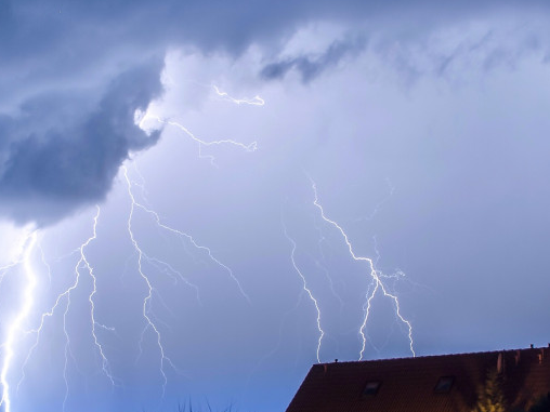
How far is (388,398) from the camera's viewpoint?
142ft

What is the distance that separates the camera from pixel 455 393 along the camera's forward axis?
4141cm

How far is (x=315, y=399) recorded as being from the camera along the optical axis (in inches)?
1808

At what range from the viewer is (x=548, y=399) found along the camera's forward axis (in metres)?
26.1

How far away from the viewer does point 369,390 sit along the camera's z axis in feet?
146

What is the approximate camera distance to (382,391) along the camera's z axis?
44.1 m

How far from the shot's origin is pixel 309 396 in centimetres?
4643

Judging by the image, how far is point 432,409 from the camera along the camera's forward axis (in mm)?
41023

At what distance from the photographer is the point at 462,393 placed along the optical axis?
135 ft
